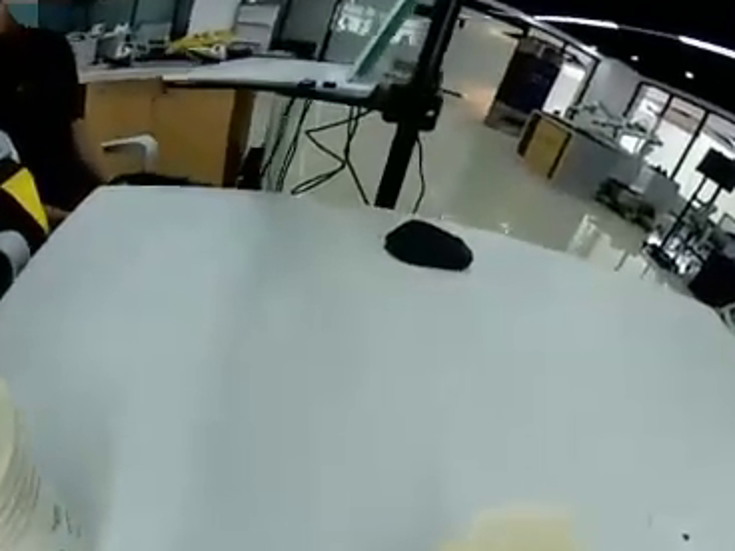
Query: Does point (300, 288) lie farther from the camera than point (586, 308)? Yes or no?
Result: no
Query: From where this photo was taken, how far away is point (534, 32) in inches? No need to be exact. Tell me briefly.
Result: Approximately 197 inches.
Query: Depth reading at point (106, 440) in inches? No need to be exact. Tell me briefly.
Result: Estimated at 8 inches.
Query: Please report the distance between the lens and point (322, 490). (in inches) No need to be exact. Answer in a sentence.
Result: It's about 9 inches away.
Query: how far away is point (600, 484) from the camera in this shot
(in inches) No need to be exact. Answer in a sentence.
Result: The camera is 10 inches from point (600, 484).
Query: Say the depth of point (724, 538). (in inches) No need to be exact. Answer in a sentence.
Result: The camera is 9 inches from point (724, 538).
